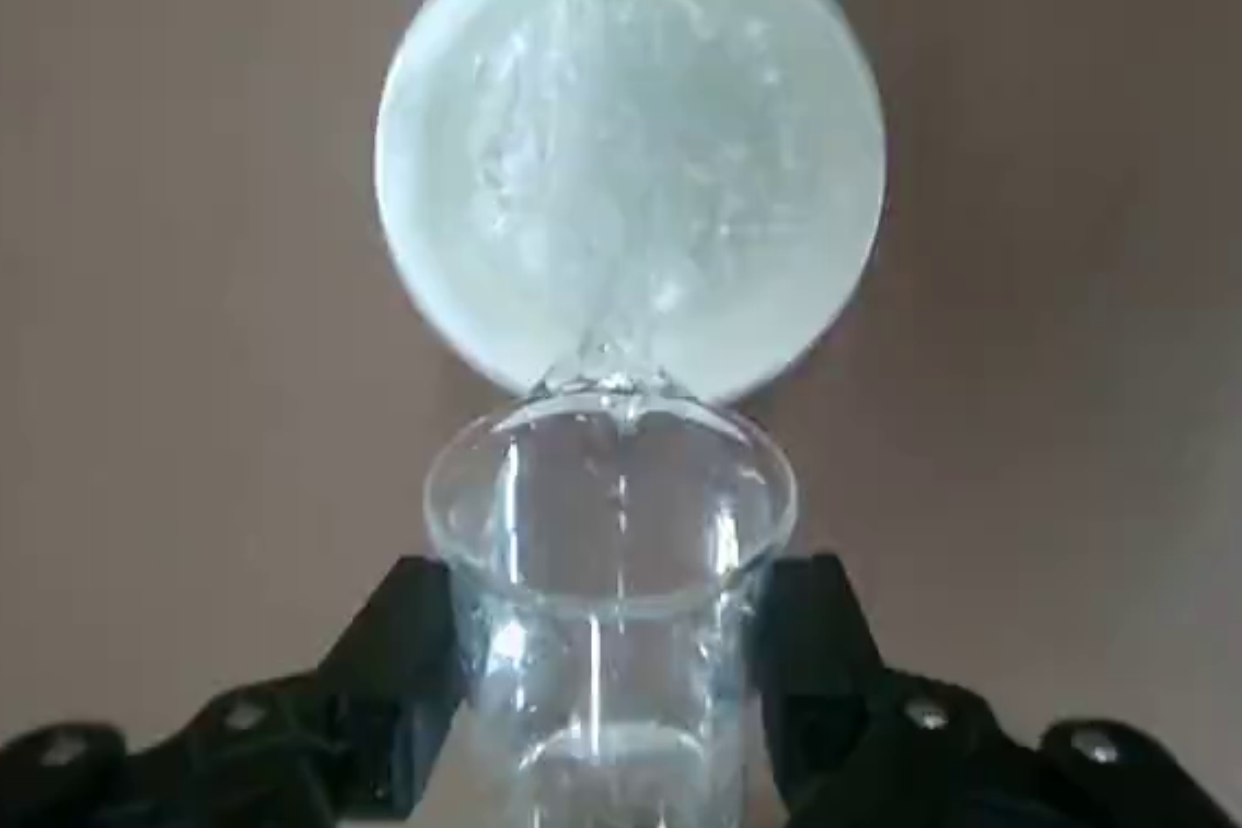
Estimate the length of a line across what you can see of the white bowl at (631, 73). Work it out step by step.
Actual size ≈ 11.8 cm
Edges: (378, 134), (883, 161)
Size in the image = √((883 - 378)² + (161 - 134)²) = 506 px
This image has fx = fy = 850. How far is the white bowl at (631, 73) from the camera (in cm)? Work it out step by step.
Distance from the camera = focal length × actual size / size in the image = 850 × 11.8 / 506 = 19.8 cm
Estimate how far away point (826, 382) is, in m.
0.26
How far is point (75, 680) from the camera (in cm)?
28.6
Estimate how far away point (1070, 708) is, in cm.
30.7
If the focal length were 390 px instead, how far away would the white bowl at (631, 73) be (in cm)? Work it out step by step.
Distance from the camera = focal length × actual size / size in the image = 390 × 11.8 / 506 = 9.1 cm
